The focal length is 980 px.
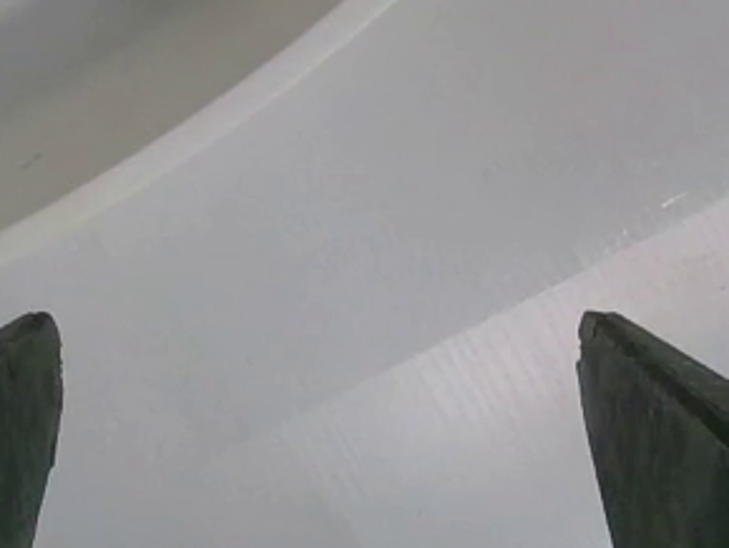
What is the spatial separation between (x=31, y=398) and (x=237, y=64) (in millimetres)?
134

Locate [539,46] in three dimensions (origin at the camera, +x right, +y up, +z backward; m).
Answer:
(0.055, 0.072, -0.308)

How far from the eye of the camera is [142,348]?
12.97 inches

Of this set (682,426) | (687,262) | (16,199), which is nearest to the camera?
(682,426)

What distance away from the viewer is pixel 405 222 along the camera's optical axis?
0.322 metres

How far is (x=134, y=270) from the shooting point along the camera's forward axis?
0.321 m

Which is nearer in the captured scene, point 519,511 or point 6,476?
point 6,476

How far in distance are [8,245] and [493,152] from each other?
155mm

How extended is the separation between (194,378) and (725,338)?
7.17 inches

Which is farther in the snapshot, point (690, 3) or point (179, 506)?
point (179, 506)

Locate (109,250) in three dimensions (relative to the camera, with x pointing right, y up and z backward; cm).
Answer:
(-8.4, 0.8, -31.9)

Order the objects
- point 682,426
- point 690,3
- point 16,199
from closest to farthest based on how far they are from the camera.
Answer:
1. point 682,426
2. point 16,199
3. point 690,3

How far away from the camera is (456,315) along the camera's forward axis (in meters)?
0.333

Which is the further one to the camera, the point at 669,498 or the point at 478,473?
the point at 478,473

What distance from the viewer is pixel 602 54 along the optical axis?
309 mm

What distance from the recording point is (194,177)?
1.027 ft

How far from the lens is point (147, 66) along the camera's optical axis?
0.293m

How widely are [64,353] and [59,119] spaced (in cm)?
8.1

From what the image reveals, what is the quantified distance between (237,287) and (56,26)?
0.331 feet

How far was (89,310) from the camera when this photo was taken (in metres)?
0.324

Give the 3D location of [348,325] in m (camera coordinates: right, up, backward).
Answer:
(-0.006, -0.017, -0.331)

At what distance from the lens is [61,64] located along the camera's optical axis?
11.64 inches
